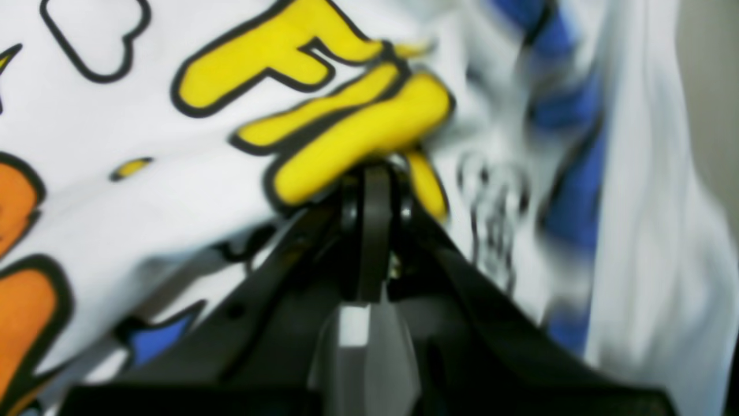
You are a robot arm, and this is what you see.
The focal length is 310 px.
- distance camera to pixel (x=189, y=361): 5.1 cm.
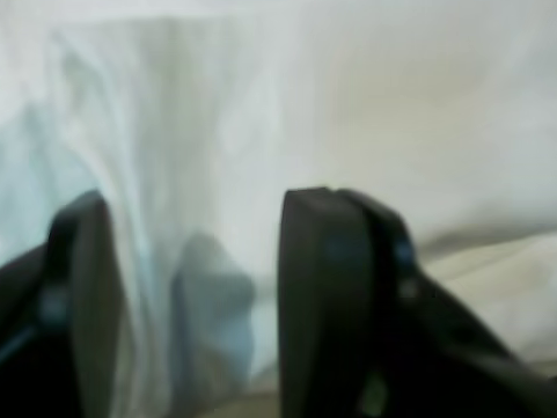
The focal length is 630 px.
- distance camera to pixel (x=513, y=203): 18.7 cm.
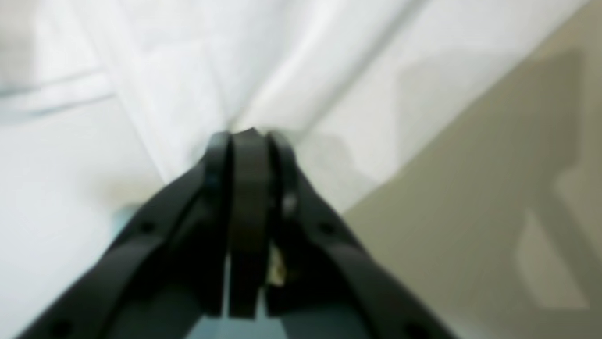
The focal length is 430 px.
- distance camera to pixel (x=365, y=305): 6.8 cm.
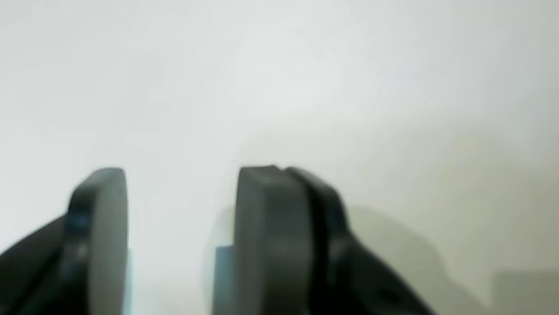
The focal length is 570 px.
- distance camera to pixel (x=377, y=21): 17.4 cm.
